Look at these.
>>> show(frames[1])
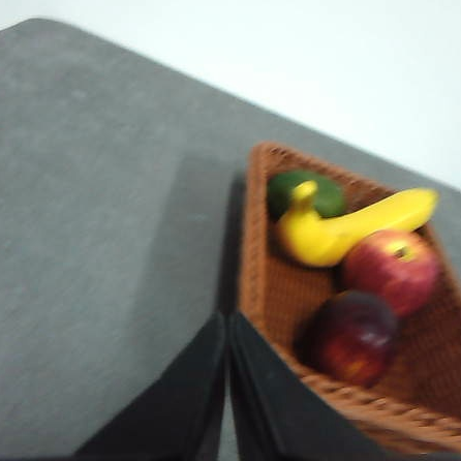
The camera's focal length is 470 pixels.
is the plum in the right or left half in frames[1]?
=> right
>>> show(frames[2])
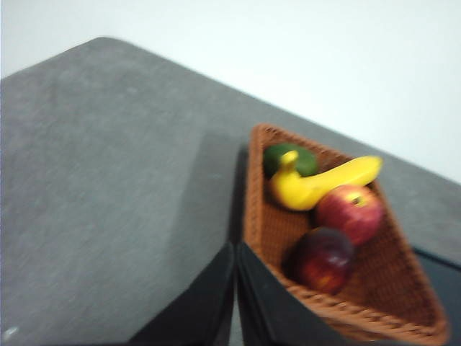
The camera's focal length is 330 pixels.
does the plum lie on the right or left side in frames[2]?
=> right
